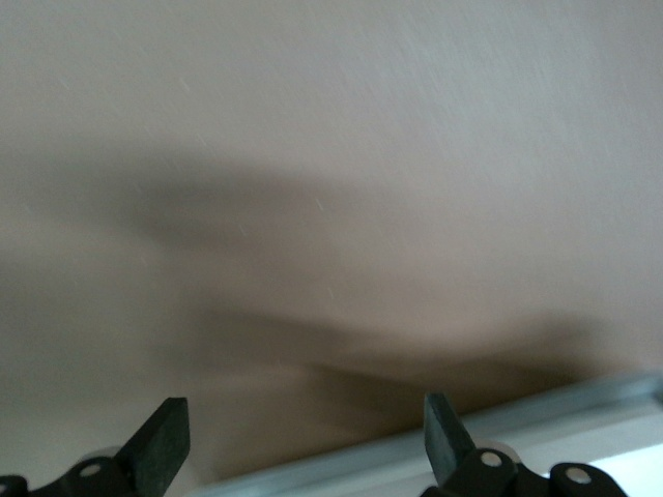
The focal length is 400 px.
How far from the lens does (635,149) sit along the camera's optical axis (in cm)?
18.0

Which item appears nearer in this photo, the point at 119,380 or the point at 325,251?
the point at 325,251

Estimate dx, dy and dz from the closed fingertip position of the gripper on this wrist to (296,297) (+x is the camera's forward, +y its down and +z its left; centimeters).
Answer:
(3.8, -4.0, 0.9)

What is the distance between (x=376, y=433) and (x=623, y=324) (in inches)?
5.58

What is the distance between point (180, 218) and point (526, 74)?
168 mm

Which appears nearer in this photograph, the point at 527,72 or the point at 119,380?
the point at 527,72

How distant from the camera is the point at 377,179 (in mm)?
185

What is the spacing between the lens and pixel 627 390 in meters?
0.20

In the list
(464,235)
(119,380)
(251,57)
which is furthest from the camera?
(119,380)

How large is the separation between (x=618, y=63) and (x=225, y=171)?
17.7cm

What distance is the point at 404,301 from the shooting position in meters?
0.20

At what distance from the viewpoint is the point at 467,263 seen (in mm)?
196

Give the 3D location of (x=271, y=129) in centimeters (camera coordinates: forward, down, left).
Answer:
(17.8, -5.5, 2.8)

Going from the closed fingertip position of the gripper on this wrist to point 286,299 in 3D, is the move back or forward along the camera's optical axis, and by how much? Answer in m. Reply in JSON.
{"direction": "forward", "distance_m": 0.038}

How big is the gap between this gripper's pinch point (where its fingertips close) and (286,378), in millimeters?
54

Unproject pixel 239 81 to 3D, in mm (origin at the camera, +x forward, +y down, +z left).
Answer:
(173, -74, 41)

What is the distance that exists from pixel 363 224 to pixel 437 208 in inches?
1.40

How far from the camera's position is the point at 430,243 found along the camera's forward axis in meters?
0.19

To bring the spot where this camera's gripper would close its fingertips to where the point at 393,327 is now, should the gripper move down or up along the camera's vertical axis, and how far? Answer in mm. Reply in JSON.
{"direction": "up", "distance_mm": 24}

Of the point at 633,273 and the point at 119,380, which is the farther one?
the point at 119,380

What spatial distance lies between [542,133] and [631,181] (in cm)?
4.9

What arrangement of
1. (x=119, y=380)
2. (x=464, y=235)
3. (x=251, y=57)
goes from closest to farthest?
(x=251, y=57)
(x=464, y=235)
(x=119, y=380)

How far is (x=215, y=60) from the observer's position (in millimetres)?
170

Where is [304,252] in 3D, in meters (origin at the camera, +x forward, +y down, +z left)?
(0.195, 0.000, 0.015)

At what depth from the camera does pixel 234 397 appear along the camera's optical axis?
8.64 inches

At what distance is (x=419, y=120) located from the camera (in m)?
0.18

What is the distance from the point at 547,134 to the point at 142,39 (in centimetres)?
18.0
